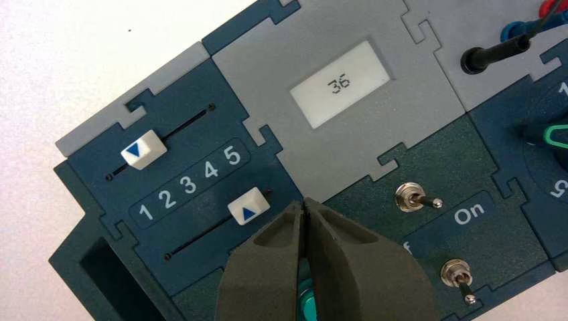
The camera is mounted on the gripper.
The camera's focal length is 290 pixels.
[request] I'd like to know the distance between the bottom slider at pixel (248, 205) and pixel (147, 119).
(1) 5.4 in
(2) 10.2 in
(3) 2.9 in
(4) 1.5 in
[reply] (3) 2.9 in
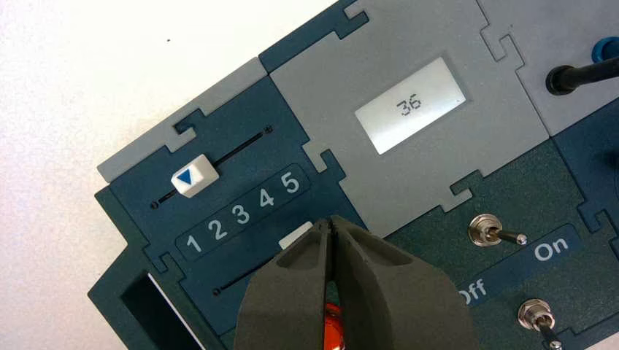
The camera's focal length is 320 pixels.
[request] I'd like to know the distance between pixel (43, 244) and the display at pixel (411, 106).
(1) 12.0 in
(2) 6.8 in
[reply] (1) 12.0 in
